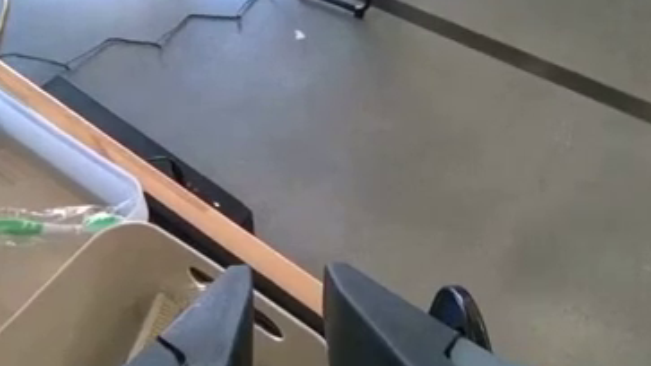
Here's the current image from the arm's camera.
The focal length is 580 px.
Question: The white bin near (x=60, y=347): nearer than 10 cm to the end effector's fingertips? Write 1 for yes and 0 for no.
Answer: 0

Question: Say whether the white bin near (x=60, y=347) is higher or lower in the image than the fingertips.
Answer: lower

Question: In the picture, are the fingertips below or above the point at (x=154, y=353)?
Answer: above

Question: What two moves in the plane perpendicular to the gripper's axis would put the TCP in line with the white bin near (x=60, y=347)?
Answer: left: 10.4 cm / down: 12.7 cm

